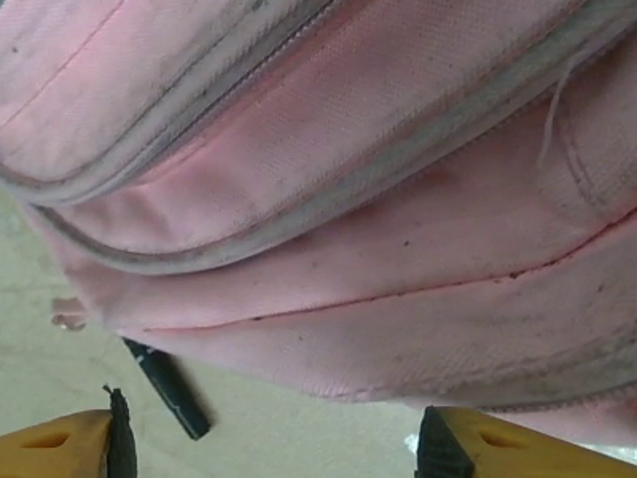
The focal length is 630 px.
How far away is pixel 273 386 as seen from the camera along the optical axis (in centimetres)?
20.6

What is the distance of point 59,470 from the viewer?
0.228 ft

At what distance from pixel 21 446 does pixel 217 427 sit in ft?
0.507

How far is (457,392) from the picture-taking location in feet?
0.360

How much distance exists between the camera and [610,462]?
0.248 feet

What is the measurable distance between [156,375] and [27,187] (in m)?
0.107

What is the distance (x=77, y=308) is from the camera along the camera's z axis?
24.8 centimetres

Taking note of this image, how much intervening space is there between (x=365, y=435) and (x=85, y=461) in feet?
0.430

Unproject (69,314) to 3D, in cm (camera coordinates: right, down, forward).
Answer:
(-10.3, 3.1, 25.2)

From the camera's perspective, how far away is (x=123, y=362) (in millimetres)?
242

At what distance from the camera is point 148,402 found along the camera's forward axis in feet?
0.784

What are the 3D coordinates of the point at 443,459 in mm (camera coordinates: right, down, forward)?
(16, 28, 84)

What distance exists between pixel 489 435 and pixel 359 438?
0.384ft

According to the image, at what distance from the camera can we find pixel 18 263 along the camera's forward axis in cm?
26.3

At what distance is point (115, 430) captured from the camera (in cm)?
8.5

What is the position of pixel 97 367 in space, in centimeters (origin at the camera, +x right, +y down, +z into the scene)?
(-9.0, 5.2, 25.0)
